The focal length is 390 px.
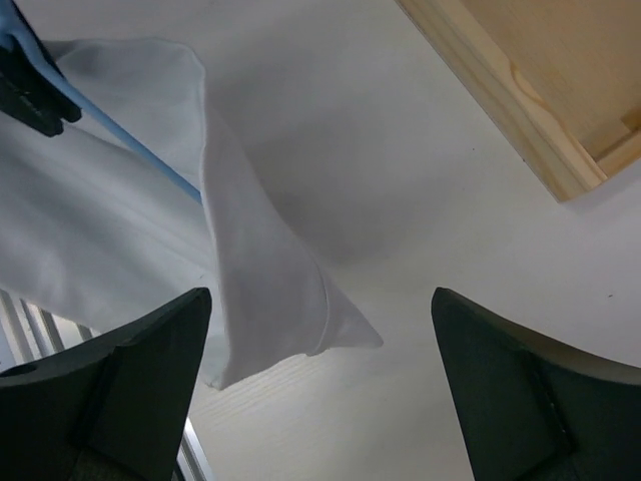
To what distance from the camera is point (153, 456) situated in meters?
0.100

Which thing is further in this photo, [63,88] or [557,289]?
[557,289]

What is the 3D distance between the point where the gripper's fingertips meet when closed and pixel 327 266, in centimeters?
22.1

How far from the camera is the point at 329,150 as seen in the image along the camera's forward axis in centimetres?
38.3

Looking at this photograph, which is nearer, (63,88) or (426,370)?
(63,88)

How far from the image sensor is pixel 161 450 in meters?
0.105

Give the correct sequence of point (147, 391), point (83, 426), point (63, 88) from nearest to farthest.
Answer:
point (83, 426) → point (147, 391) → point (63, 88)

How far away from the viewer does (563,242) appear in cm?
36.0

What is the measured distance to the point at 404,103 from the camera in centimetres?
38.4

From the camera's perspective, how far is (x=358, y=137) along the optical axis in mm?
383

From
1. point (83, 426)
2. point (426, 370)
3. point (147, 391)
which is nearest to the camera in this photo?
point (83, 426)

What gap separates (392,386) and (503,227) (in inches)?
7.04

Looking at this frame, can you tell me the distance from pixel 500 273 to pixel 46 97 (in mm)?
352

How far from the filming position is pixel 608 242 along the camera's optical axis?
14.09 inches

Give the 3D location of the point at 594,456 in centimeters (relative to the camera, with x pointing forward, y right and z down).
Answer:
(6.3, 4.4, 3.5)

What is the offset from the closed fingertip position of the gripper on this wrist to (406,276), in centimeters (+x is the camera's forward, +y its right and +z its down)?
(21.6, 7.8, 1.0)

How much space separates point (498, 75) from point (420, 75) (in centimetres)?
8.0

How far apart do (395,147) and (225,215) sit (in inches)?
9.97

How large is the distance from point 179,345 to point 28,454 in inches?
2.23

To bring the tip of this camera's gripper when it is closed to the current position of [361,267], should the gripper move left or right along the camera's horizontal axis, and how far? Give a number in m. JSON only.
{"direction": "right", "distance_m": 0.036}

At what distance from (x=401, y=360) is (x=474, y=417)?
0.838 feet

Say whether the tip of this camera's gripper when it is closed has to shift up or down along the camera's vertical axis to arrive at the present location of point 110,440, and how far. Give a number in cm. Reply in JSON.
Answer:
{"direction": "down", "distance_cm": 2.1}

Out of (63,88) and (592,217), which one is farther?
(592,217)

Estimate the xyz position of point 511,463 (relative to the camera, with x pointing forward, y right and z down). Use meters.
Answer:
(0.087, 0.042, 0.049)

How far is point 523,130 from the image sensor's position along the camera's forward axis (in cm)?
34.5

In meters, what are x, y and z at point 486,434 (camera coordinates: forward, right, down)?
(0.101, 0.042, 0.049)

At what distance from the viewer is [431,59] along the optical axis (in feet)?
1.273
